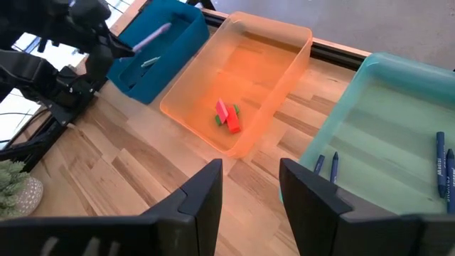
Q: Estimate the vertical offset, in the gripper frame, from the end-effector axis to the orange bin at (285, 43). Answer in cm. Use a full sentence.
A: The gripper's vertical error to the orange bin at (285, 43), expressed in its own frame, is 5.4 centimetres up.
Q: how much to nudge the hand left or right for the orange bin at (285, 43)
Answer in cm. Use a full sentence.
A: In the left-right direction, the orange bin at (285, 43) is displaced from the claw by 9.4 centimetres right.
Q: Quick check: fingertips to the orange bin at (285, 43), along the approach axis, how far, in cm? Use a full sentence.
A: In the pointing direction, the distance still to close between the jaws and the orange bin at (285, 43) is 38.7 centimetres.
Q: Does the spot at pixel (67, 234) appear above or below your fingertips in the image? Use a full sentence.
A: The spot at pixel (67, 234) appears below the fingertips in the image.
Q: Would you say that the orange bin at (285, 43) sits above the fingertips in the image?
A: Yes.
